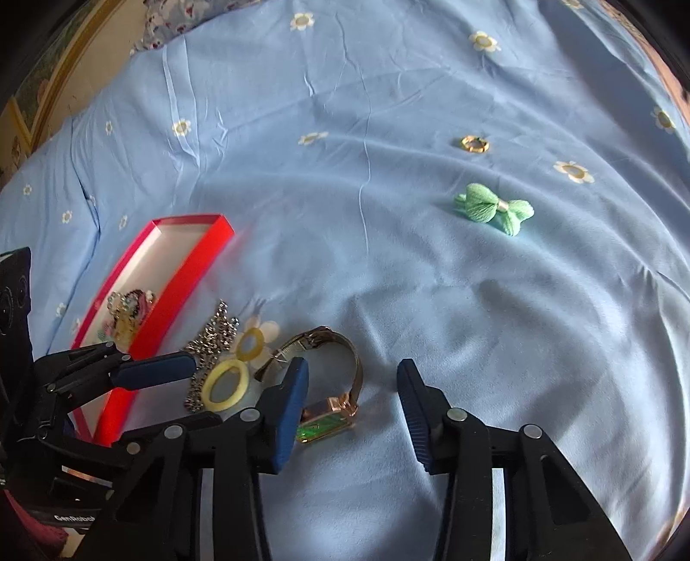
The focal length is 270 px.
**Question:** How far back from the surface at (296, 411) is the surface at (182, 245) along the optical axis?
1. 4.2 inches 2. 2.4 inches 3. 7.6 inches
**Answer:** 3.

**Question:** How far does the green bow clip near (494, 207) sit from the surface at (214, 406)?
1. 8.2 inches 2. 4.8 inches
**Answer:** 1.

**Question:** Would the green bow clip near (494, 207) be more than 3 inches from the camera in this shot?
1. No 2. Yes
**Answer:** 2.

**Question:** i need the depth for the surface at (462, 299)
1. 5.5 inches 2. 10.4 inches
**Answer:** 1.

